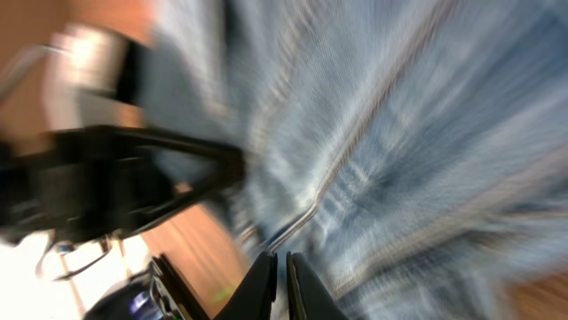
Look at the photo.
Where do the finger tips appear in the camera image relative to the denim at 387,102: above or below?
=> In the camera image, the finger tips are below the denim at 387,102.
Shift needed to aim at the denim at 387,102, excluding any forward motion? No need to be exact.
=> 0.05 m right and 0.04 m up should do it.
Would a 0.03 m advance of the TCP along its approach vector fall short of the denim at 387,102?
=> Yes.
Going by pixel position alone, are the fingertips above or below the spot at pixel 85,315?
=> In the image, the fingertips are above the spot at pixel 85,315.
